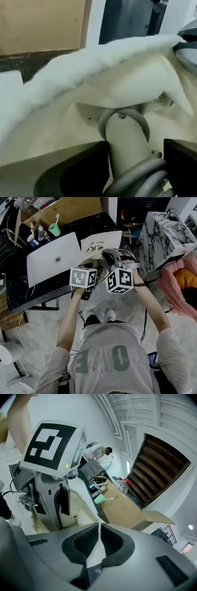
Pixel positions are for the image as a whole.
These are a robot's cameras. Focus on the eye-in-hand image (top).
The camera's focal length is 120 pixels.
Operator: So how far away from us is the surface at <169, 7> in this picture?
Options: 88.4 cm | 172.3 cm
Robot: 88.4 cm
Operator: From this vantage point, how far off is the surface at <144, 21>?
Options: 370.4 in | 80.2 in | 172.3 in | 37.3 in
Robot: 37.3 in
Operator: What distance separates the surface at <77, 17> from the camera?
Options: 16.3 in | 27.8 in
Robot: 16.3 in
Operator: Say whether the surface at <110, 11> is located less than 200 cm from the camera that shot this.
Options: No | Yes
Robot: Yes
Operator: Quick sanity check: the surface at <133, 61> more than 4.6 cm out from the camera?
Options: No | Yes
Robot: Yes
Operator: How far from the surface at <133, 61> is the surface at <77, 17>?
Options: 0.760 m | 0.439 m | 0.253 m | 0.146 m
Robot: 0.439 m
